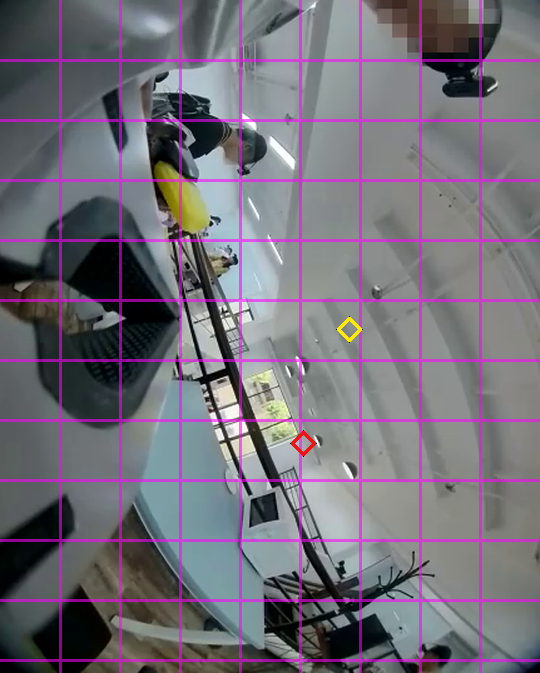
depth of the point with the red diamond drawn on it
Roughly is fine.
The camera is 687 cm from the point with the red diamond drawn on it.

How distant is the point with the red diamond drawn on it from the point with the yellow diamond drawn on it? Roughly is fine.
Roughly 495 cm.

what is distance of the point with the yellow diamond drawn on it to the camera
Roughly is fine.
The depth is 467 cm.

